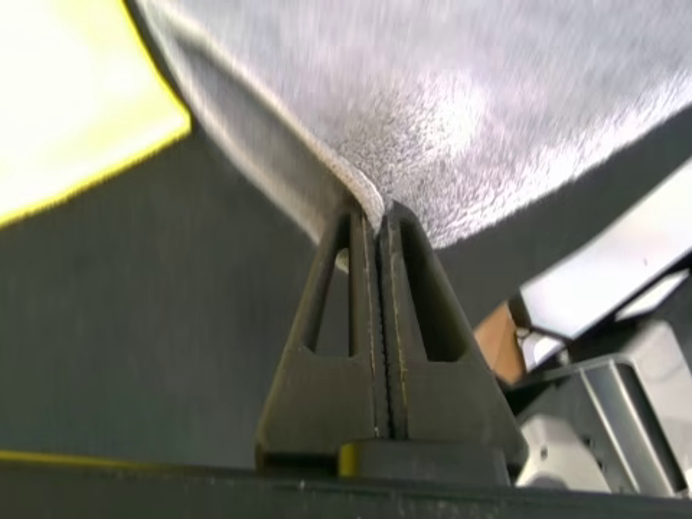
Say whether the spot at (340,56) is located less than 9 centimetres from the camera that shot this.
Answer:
nope
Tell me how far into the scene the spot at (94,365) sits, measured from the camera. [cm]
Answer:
20.2 centimetres
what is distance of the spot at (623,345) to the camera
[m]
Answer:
0.389 metres
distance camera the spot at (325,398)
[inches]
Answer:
3.2 inches
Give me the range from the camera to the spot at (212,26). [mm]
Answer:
195 millimetres
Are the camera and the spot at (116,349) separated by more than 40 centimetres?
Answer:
nope
